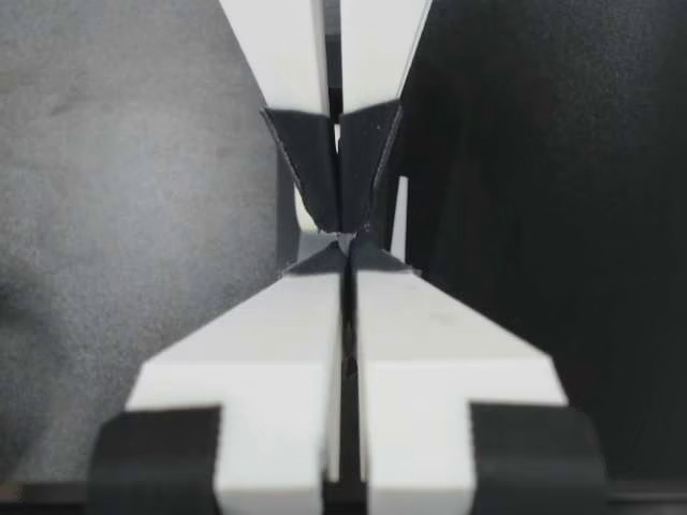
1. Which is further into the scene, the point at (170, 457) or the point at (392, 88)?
The point at (392, 88).
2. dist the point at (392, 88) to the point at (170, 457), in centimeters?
10.4cm.
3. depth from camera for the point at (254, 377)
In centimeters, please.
6.5cm.
